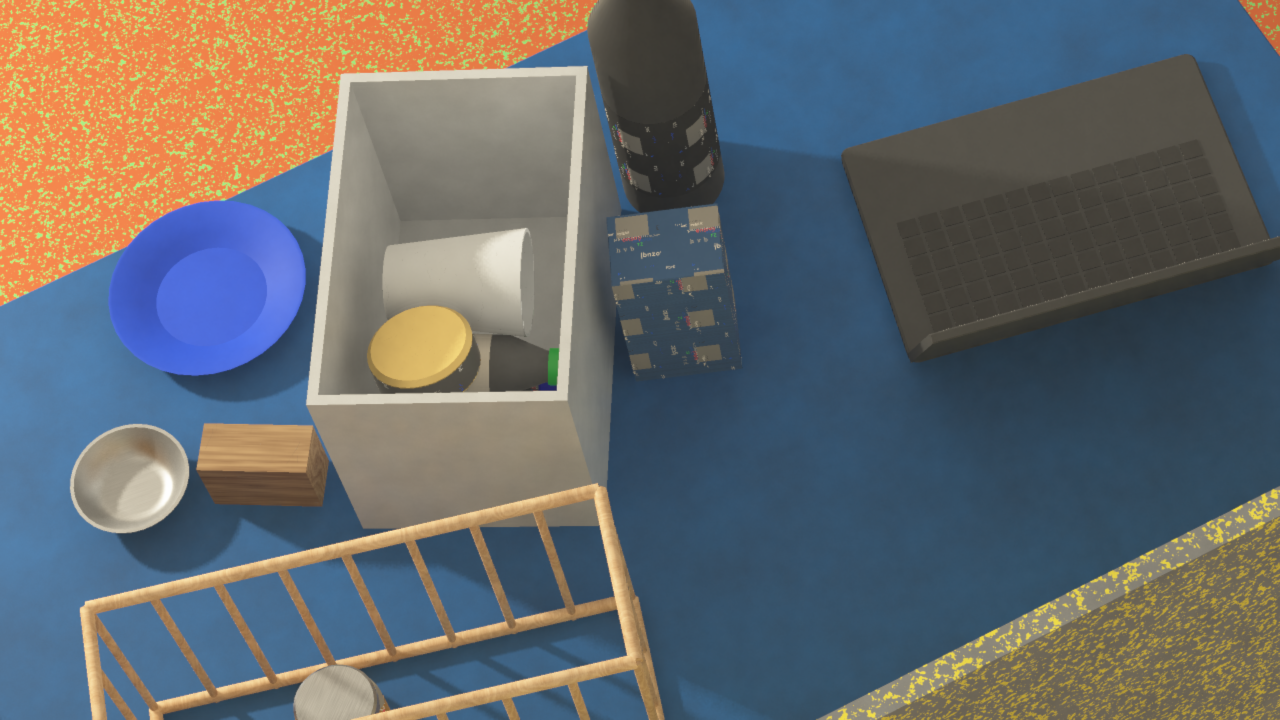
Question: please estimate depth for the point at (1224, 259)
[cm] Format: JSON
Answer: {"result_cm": 234}

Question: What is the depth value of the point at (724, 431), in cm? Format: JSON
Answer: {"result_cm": 253}

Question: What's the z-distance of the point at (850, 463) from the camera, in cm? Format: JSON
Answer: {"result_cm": 250}

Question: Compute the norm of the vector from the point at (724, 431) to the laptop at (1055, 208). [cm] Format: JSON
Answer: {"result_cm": 34}

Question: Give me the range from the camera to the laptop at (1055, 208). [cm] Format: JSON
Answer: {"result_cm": 257}

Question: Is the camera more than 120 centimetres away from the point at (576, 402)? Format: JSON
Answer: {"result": true}

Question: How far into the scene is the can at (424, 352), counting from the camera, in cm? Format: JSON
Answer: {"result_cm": 239}

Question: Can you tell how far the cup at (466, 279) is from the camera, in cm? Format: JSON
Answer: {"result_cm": 243}

